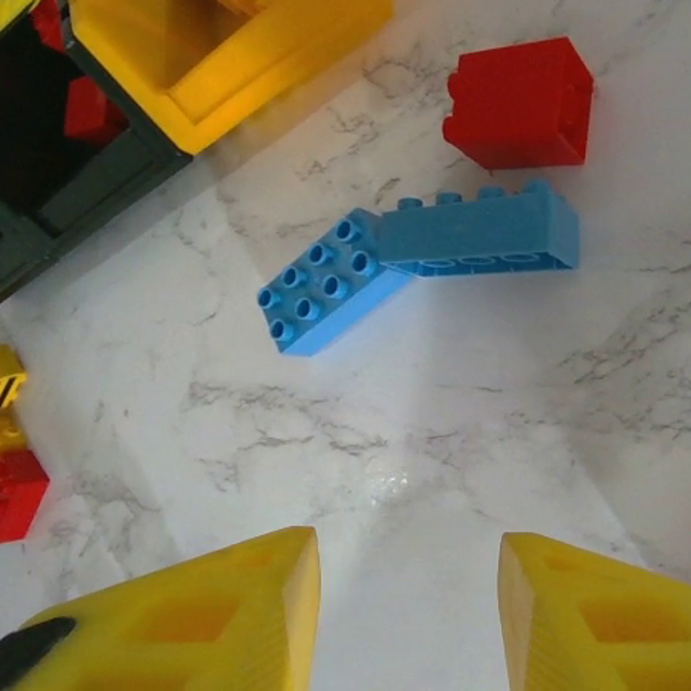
In the wrist camera image, pointing straight at the red lego @ [523, 95] requires the gripper to move up.
The camera is separated from the flatter blue lego @ [337, 282] by 241 mm.
The TCP must translate sideways to align with the flatter blue lego @ [337, 282], by 30 mm to the left.
